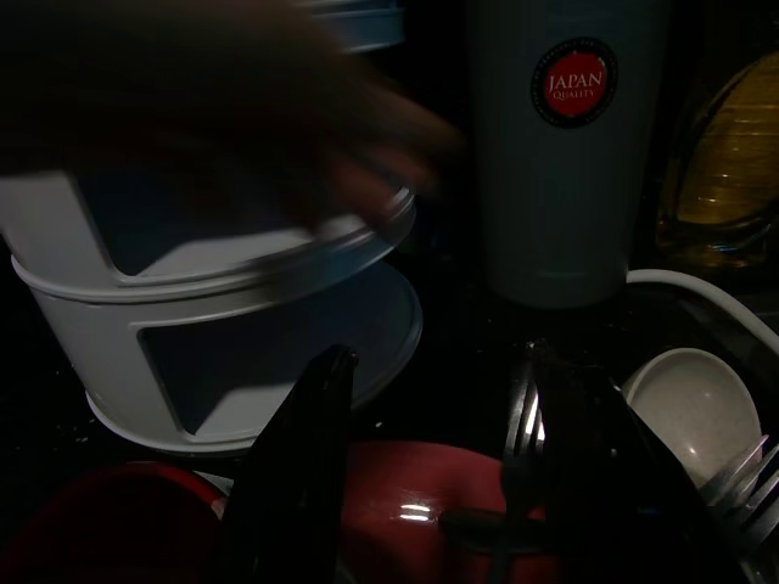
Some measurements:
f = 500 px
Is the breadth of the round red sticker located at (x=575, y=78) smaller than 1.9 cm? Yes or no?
no
